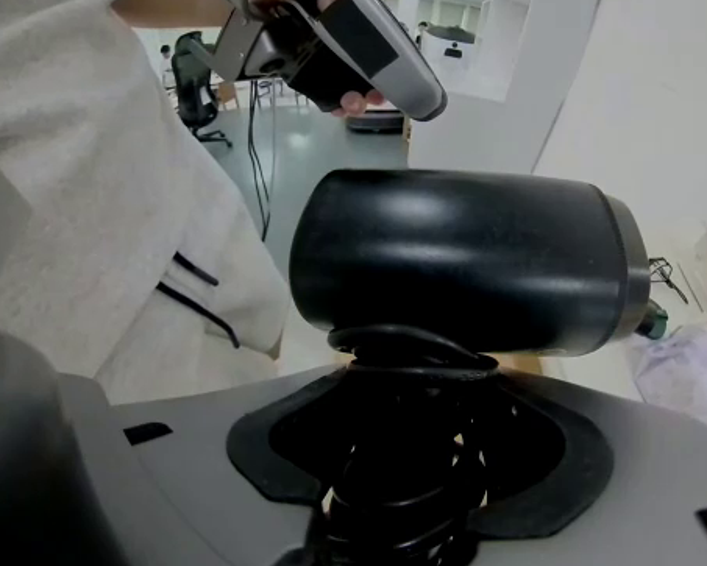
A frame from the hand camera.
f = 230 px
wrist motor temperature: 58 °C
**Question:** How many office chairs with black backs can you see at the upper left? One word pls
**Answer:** One

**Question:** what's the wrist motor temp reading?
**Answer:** 58 °C

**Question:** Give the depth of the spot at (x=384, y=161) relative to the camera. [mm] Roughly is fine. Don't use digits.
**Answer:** one thousand seven hundred seventy-three millimetres

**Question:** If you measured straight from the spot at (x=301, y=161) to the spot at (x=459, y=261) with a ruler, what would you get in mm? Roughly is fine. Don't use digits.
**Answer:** two thousand one hundred seventy millimetres

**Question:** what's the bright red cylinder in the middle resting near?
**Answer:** It's black, not red; it's just above the grey and black hardware.

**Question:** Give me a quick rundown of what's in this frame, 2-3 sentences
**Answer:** A big black cylinder sits across the middle of the view, just above grey and black hardware at the bottom edge. Pale beige fabric fills the left side, and a hand is holding a grey and black device at the top. Behind that is a bright indoor room with a grey floor and white walls.

